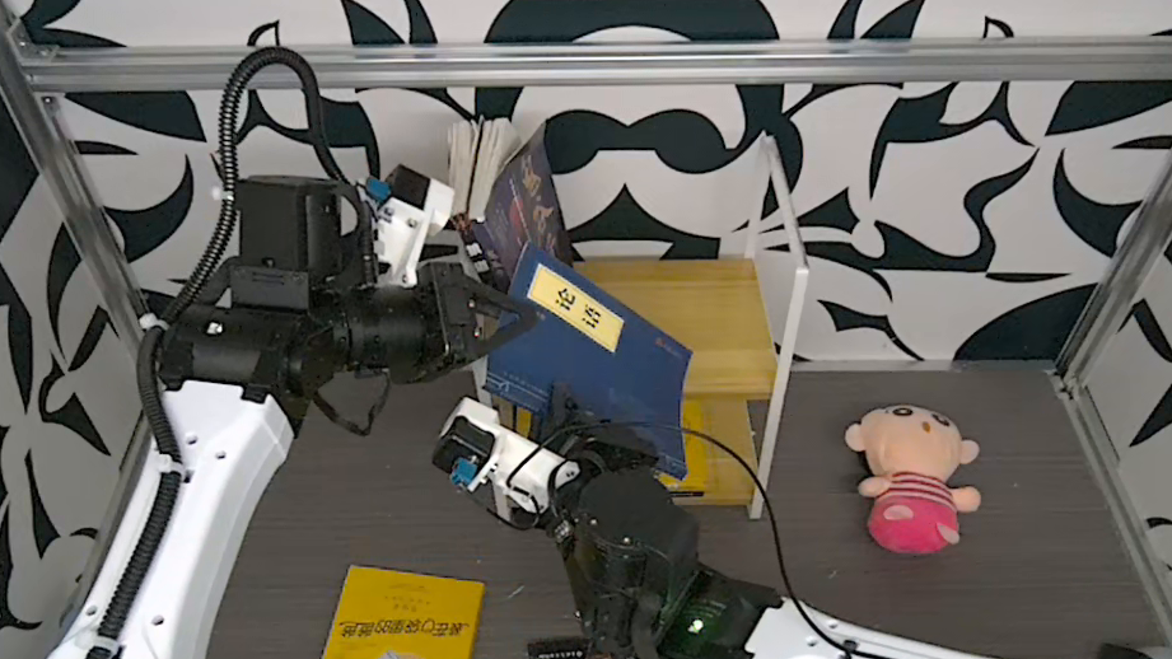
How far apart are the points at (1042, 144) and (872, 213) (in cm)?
18.8
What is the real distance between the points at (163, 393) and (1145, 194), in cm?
107.2
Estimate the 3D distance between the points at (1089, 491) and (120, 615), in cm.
106.7
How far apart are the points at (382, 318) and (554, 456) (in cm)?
14.8
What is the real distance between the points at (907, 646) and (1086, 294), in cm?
85.9
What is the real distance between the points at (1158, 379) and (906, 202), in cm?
35.3
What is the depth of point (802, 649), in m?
0.56
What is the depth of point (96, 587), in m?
0.48
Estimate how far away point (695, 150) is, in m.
1.06
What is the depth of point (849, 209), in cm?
112.6
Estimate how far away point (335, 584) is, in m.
1.00
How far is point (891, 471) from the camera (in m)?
1.07
